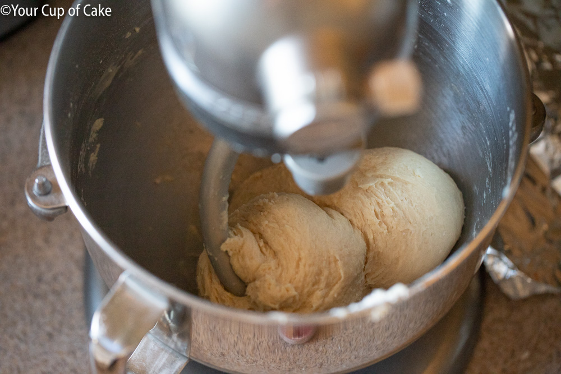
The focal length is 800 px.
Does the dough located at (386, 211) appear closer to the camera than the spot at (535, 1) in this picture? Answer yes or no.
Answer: Yes
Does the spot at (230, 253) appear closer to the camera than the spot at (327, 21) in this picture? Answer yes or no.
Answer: No
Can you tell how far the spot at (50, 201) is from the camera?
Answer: 0.394m
